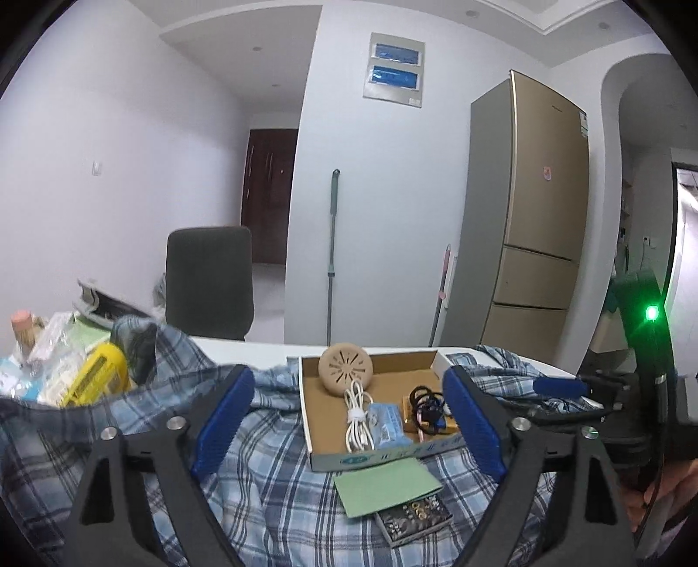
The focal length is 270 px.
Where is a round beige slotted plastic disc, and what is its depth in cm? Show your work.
Pixel: (346, 370)
Opposite edges: (318, 376), (371, 360)
Apparent span = √((371 − 318)² + (376 − 360)²) = 55 px
True span ≈ 8.4 cm
Depth = focal length × true span ÷ apparent span = 270 × 8.4 ÷ 55 = 41.2 cm
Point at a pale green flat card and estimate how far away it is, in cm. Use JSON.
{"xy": [386, 486], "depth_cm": 21.5}
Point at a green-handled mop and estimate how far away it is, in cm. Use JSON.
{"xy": [333, 253], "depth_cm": 141.3}
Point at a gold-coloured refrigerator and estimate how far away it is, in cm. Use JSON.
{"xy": [537, 210], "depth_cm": 88.4}
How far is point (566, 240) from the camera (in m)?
0.92
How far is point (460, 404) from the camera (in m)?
0.10
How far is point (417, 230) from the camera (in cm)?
140.7
